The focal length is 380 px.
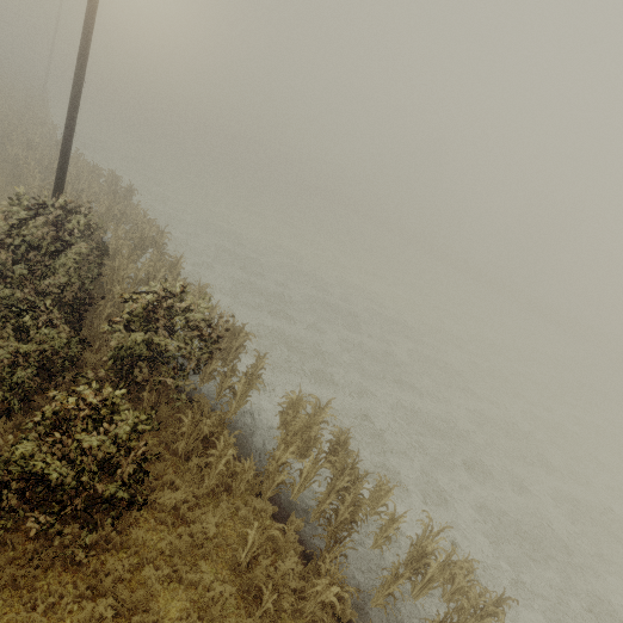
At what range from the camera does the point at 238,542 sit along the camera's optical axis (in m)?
7.67

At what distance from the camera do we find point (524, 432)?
20.0m

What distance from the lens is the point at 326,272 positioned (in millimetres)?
31132

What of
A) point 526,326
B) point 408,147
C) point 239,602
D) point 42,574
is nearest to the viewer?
point 42,574

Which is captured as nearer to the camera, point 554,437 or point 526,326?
point 554,437

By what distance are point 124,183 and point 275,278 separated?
1536 centimetres

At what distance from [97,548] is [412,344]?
20.6 meters

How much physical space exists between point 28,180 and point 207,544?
1979cm

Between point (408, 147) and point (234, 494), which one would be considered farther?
point (408, 147)

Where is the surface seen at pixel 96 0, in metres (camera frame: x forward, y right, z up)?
(9.58, -5.31, 7.62)

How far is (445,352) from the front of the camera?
25.9 meters

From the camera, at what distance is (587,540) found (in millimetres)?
14021

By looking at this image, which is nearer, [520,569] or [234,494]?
[234,494]

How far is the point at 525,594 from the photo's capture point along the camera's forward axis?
1048 centimetres

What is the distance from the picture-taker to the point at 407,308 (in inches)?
1257

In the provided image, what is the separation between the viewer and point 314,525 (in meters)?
9.43

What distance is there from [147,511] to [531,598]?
10.6m

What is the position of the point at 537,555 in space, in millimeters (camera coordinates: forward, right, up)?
(12115, 7226, -7826)

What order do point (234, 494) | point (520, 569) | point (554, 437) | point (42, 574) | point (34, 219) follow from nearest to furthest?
point (42, 574) → point (234, 494) → point (34, 219) → point (520, 569) → point (554, 437)
